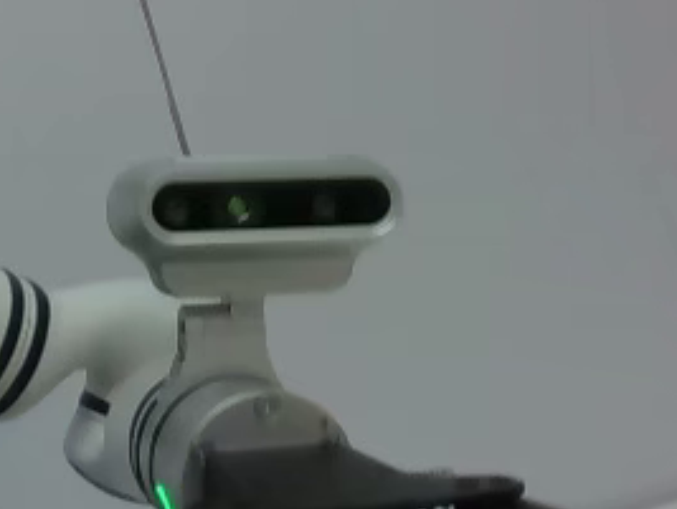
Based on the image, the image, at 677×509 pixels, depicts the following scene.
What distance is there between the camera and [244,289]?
0.600 meters

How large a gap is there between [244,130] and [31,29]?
0.143m

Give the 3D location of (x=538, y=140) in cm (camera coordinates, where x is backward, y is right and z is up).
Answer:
(-98.5, 12.5, 7.2)

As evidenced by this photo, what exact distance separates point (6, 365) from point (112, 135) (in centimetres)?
32.5

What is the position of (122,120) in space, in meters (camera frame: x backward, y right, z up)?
(-0.919, -0.130, 0.082)

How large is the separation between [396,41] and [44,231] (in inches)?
9.79

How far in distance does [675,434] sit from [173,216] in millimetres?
533

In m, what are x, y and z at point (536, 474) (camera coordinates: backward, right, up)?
(-0.993, 0.124, -0.140)

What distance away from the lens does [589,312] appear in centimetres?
99.7

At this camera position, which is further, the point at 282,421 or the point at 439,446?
the point at 439,446

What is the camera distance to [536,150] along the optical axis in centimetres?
98.5

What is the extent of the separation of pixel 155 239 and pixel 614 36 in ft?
1.666

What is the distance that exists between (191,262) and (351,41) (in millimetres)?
404

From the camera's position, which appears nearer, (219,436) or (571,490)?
(219,436)

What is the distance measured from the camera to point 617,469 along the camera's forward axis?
100.5 cm

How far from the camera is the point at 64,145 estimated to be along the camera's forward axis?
2.990 feet

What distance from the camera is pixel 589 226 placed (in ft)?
3.262

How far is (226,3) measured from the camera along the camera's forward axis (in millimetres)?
935

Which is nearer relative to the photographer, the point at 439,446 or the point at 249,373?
the point at 249,373

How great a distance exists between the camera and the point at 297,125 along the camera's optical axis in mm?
948

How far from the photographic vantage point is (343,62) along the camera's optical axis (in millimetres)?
954
